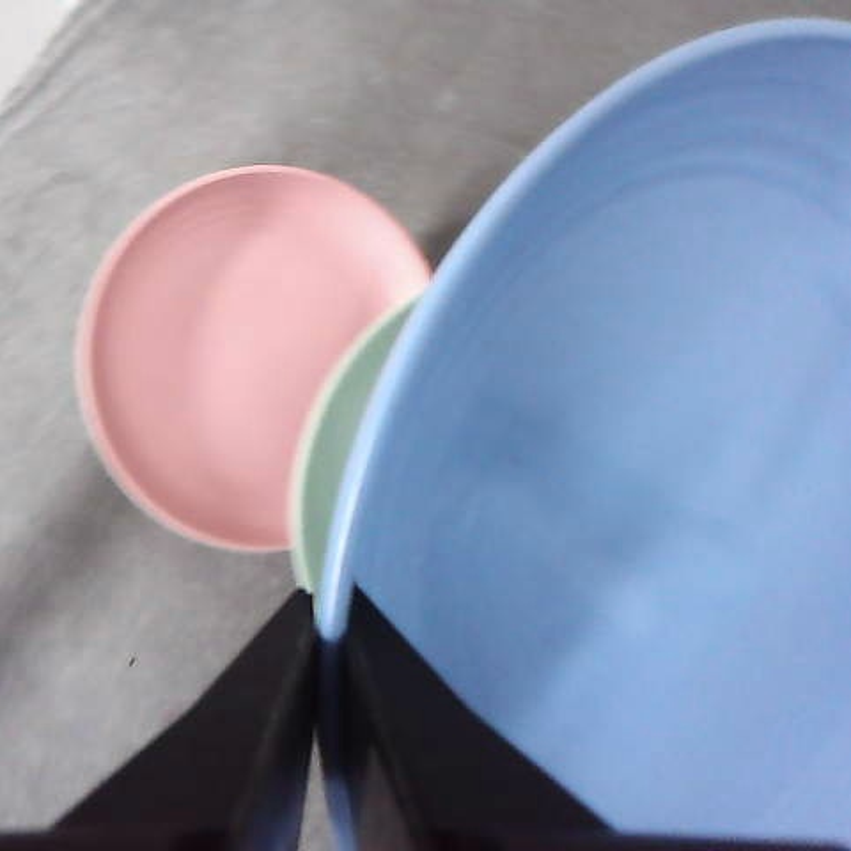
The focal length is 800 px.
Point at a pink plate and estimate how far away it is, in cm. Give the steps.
Position in the image: (233, 293)
Edges: (142, 504), (316, 173)
Apparent size = sqrt((316 - 142)^2 + (504 - 173)^2) = 374 px
Actual size ≈ 18.8 cm
Distance = focal length * actual size / apparent size = 800 * 18.8 / 374 = 40.2 cm
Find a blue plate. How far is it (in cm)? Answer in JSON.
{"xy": [607, 506], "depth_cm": 16.1}
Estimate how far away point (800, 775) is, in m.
0.17
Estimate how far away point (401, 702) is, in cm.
8.6
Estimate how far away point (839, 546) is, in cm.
17.5
